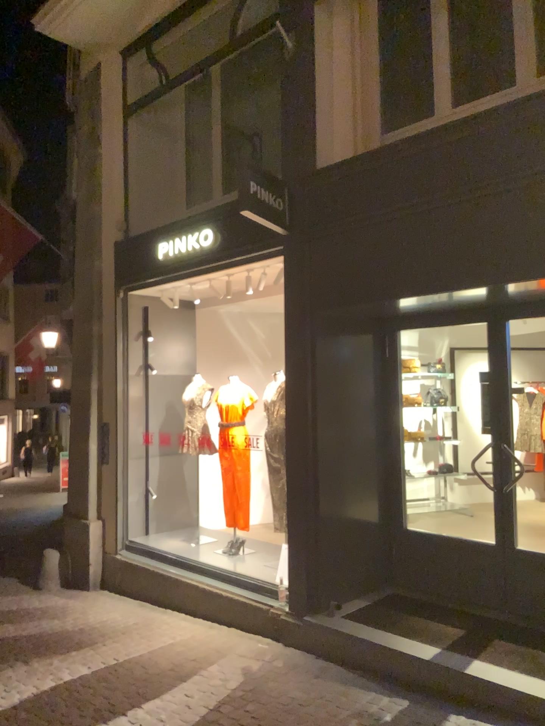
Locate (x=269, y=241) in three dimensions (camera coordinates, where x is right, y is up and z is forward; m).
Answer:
(-0.01, 0.90, 4.78)

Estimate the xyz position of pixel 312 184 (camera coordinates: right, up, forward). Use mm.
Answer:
(306, 1279, 4555)

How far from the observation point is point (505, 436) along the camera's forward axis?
177 inches

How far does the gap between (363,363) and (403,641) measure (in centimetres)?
204

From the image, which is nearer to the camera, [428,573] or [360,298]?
[360,298]

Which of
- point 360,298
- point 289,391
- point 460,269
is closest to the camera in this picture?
point 460,269

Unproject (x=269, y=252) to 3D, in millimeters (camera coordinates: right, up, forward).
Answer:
(-13, 802, 4754)

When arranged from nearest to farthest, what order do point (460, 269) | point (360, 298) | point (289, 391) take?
point (460, 269), point (360, 298), point (289, 391)

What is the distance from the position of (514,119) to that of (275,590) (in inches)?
147

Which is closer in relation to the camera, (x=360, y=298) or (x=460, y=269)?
(x=460, y=269)

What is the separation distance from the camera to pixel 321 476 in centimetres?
450

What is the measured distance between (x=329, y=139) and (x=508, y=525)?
320 centimetres

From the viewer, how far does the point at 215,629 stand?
4.92 meters

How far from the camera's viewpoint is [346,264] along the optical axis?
14.3ft

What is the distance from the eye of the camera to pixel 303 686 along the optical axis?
12.3 feet

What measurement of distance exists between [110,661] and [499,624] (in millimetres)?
2752

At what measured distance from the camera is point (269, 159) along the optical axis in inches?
192

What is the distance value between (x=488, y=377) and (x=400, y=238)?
50.8 inches

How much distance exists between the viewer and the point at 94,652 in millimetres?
4543

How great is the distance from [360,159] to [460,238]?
0.99 metres

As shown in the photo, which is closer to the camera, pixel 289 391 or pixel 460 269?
pixel 460 269

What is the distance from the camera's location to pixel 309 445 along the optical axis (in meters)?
4.50

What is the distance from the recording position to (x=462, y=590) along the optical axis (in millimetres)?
4594
